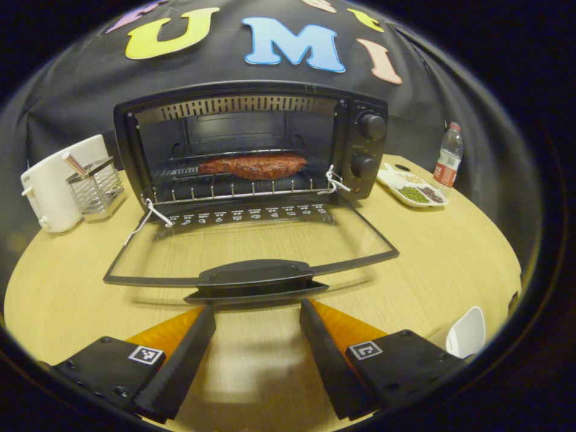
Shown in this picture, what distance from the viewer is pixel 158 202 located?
0.743ft

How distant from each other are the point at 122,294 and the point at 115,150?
583mm

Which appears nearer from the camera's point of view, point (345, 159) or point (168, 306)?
point (168, 306)

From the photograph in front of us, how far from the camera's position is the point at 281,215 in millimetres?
267

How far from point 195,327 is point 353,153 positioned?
0.279 metres

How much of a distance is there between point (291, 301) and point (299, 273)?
0.047m

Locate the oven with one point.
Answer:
(251,144)

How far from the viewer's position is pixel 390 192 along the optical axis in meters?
0.374

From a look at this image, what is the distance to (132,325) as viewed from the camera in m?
0.107

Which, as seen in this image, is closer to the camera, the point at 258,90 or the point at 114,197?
the point at 258,90

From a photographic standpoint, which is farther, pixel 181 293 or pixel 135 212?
pixel 135 212

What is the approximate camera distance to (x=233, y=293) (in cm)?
13.2

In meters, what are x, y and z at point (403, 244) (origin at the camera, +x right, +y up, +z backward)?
(0.172, -0.045, -0.243)

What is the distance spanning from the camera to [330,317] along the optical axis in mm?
115

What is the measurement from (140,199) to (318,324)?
270mm

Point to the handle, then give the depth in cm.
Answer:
[255, 276], 13.5 cm

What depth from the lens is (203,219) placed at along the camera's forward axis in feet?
0.793

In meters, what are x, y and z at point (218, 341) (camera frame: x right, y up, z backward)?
(-0.051, -0.118, -0.119)

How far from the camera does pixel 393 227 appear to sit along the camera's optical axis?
27.6 centimetres
